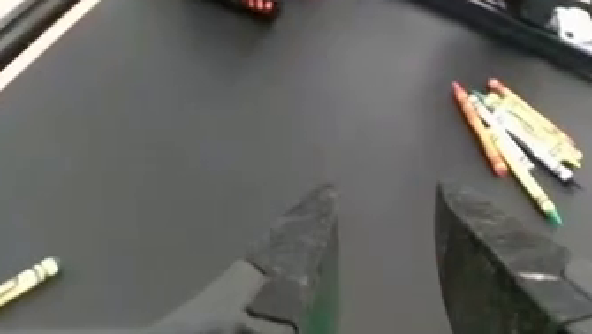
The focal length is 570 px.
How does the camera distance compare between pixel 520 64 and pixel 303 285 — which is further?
pixel 520 64

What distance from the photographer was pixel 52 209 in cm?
32.5

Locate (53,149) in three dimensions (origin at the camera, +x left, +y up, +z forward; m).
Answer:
(0.143, 0.011, 0.348)

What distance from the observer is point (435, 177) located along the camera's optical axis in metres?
0.414

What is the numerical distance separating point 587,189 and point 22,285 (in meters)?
0.400

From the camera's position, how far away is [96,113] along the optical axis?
37.1 centimetres

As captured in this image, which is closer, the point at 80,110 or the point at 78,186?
the point at 78,186

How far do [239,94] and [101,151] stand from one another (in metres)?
0.105

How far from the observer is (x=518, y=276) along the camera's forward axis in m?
0.068

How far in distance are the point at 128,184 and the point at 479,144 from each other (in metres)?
0.266

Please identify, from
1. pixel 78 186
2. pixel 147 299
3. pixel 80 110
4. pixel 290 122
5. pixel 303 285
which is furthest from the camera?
pixel 290 122

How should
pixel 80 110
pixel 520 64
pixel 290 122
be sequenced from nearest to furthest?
pixel 80 110 → pixel 290 122 → pixel 520 64

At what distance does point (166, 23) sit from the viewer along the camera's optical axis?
0.438 metres

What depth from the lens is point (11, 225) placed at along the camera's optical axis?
31.4 centimetres

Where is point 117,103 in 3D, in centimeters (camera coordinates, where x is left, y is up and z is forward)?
(11.7, 4.2, 38.1)

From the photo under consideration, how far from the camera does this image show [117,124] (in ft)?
1.217

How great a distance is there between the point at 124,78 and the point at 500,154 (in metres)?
0.285

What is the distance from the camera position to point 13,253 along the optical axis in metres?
0.306

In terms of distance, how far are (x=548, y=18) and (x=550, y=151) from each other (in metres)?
0.165

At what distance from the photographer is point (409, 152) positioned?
0.422 m

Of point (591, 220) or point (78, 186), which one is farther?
point (591, 220)

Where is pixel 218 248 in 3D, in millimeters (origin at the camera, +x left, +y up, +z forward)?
(44, -46, 337)

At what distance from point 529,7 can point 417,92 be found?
6.63 inches
